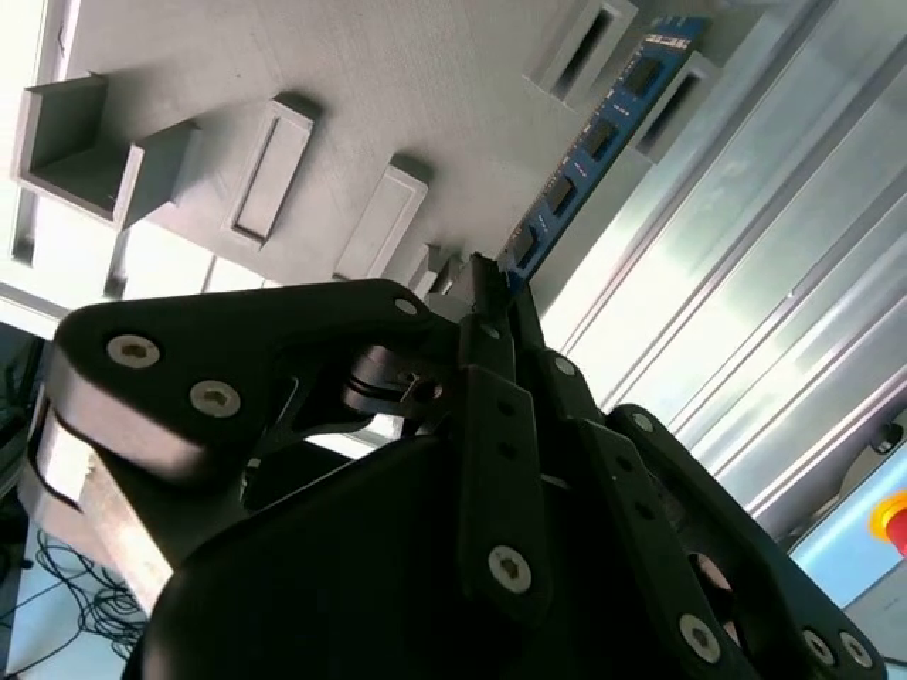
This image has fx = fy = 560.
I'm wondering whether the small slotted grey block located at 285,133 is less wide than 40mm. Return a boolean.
True
